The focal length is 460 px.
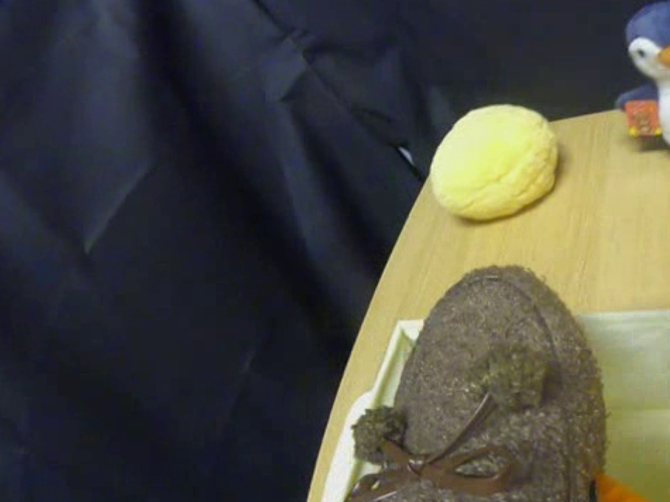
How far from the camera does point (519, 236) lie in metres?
0.49

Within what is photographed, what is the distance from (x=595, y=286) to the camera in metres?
0.38

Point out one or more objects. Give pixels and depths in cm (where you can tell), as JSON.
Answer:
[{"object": "round yellow cushion", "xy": [494, 162], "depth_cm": 48.5}, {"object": "storage box", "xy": [656, 385]}]

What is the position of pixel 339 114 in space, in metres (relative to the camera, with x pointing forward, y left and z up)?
(0.948, 0.014, 0.319)

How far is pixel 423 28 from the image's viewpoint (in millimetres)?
771

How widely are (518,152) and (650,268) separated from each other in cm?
21.1

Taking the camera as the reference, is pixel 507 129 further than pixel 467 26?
No

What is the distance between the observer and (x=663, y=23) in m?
0.30

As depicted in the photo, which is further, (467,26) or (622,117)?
(467,26)

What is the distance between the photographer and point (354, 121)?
960 mm

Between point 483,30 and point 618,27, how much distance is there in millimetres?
235

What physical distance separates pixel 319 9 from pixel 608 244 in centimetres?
75.8

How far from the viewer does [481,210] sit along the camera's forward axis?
51.9 centimetres

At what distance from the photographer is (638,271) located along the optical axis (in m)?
0.36

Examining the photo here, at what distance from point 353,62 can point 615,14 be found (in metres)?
0.51

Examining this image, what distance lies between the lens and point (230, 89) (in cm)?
92.1

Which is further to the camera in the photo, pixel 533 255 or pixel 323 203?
pixel 323 203

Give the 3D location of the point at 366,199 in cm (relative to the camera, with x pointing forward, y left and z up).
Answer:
(105.7, -6.6, 13.1)
